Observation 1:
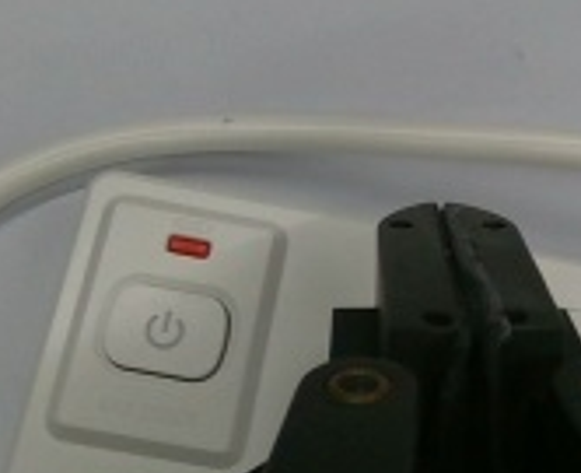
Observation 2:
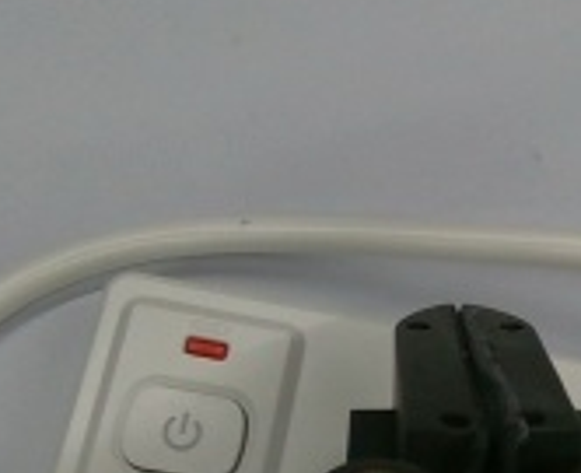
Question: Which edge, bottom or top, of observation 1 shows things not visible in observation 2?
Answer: bottom

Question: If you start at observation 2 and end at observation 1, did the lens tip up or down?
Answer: down

